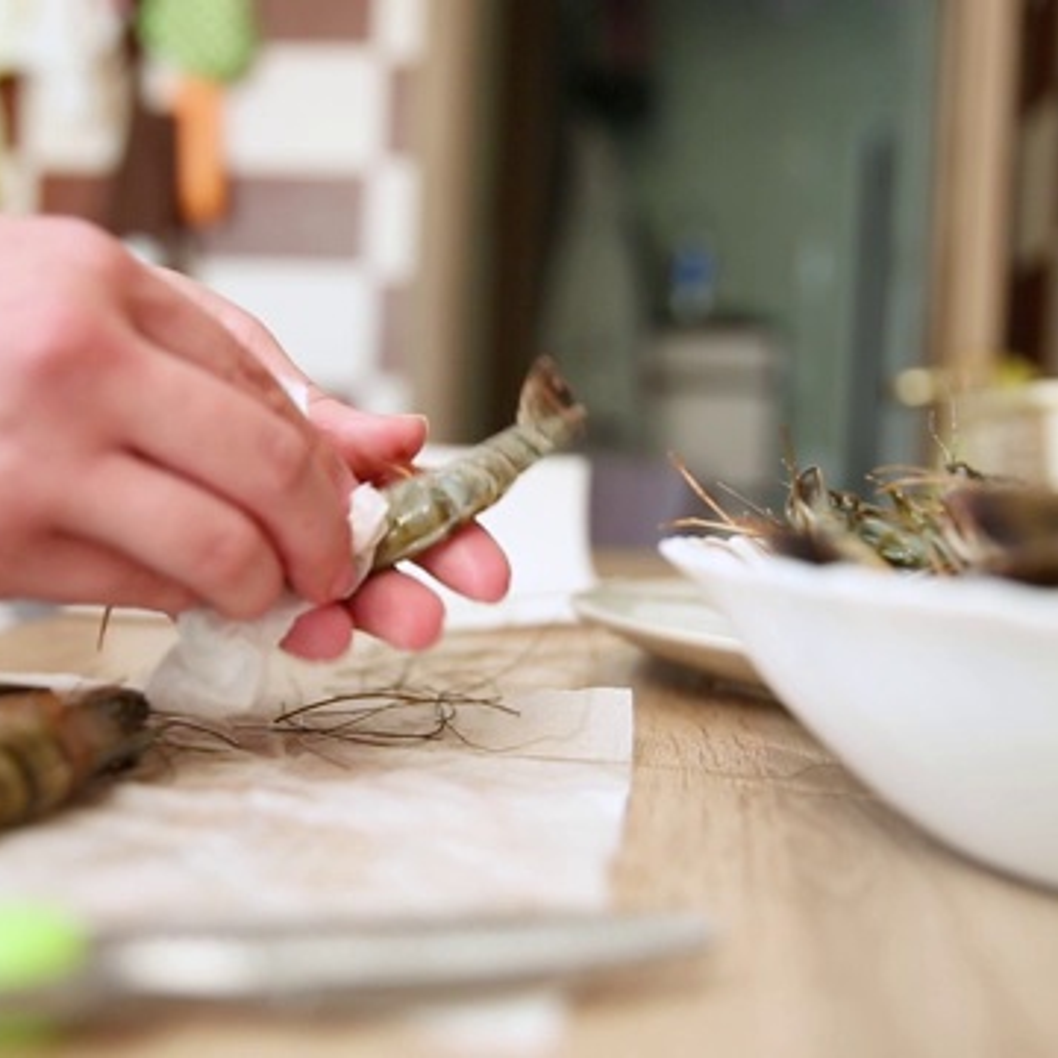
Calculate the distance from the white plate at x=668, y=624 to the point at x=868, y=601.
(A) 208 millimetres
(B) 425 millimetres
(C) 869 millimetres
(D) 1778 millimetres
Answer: A
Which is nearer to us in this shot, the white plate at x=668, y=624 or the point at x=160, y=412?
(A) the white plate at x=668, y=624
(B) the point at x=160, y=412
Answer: B
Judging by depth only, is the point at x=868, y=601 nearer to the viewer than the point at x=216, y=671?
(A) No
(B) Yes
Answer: B
